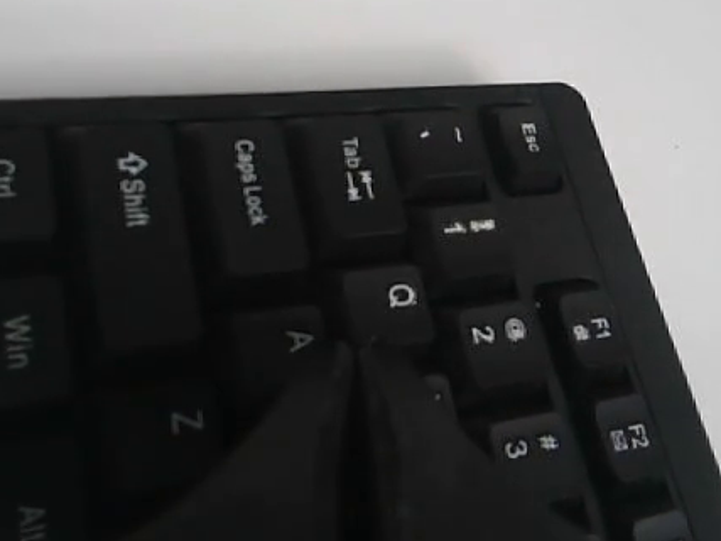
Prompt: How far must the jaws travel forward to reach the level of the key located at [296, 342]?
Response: approximately 0.013 meters

